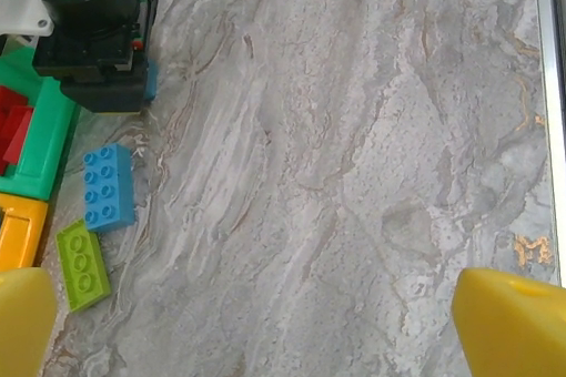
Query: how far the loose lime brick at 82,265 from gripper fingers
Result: 27.7 centimeters
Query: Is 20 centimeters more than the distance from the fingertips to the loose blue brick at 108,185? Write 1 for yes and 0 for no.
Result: 0
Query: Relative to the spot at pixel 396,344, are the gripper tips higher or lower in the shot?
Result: higher
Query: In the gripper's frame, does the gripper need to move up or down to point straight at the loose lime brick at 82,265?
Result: down
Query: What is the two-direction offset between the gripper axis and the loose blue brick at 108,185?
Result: left: 10.8 centimeters and down: 10.7 centimeters
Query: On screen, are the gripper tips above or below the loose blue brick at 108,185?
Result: below
